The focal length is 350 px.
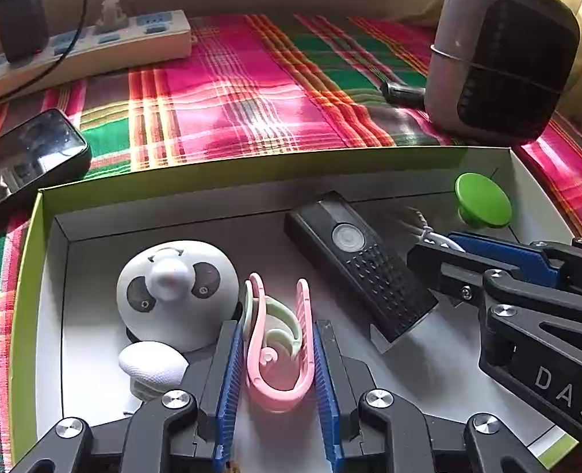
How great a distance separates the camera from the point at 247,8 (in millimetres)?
382

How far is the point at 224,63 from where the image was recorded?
263 millimetres

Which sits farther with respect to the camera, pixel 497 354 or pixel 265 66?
pixel 265 66

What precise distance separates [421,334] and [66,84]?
30.5 cm

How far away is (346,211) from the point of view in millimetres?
143

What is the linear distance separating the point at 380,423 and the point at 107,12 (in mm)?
345

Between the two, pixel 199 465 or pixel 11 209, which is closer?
pixel 199 465

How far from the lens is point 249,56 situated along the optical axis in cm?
27.7

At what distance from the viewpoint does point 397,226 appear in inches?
6.71

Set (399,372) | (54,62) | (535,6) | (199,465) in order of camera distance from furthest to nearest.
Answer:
(54,62) > (535,6) > (399,372) > (199,465)

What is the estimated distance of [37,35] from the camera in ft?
0.687

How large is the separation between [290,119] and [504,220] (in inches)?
5.58

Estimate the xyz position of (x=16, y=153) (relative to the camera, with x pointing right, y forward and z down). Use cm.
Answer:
(-16.3, 16.1, -5.1)

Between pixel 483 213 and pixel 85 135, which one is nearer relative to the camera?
pixel 483 213

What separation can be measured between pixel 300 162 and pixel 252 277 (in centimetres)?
5.3

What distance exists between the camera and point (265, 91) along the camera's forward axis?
0.783ft

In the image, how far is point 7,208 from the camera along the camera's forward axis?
0.143 m

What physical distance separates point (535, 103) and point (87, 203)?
28.5 centimetres

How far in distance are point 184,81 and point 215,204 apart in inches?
5.60

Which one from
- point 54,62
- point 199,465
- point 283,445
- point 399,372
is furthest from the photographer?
point 54,62

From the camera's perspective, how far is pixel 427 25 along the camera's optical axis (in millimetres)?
426

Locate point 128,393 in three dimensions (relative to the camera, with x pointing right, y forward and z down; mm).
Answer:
(-57, 107, 56)

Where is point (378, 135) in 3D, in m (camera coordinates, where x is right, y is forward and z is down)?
(0.057, 0.219, -0.065)
